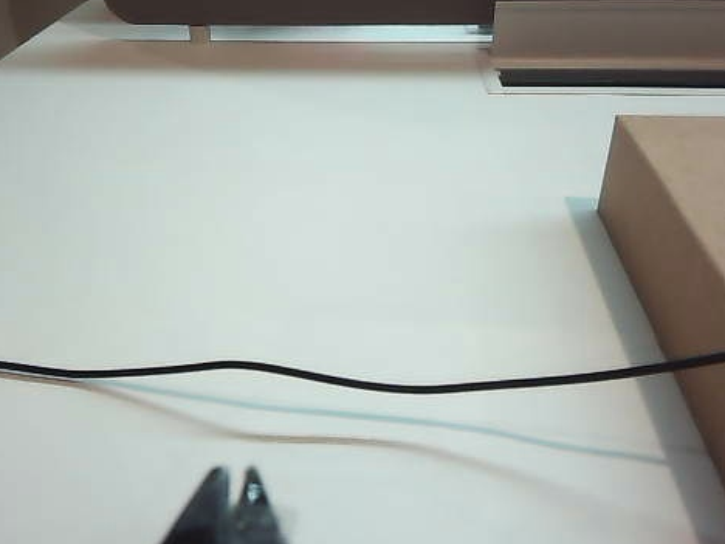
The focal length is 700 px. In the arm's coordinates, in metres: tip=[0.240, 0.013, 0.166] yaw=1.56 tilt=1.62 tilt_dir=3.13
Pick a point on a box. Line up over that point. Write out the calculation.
Box: at (708, 287)
Going straight down, the gripper lands: below the image
Error right in the image ≈ 0.170 m
Error up in the image ≈ 0.178 m
Image right, in the arm's axes = (cos(yaw), sin(yaw)) = (cos(1.56), sin(1.56)) = (0.011, 1.000)
Image up, in the arm's axes = (-sin(yaw), cos(yaw)) = (-1.000, 0.011)
Move = error right × image right + error up × image up = 0.170 × (0.011, 1.000) + 0.178 × (-1.000, 0.011) = (-0.176, 0.172) m
Goal = tip + move = (0.240, 0.013) + (-0.176, 0.172) = (0.064, 0.185) m
Length of the move = √((-0.176)² + 0.172²) = 0.246 m
Lined up to begin with (within 0.02 m)? 0.246 ≥ 0.02, so no
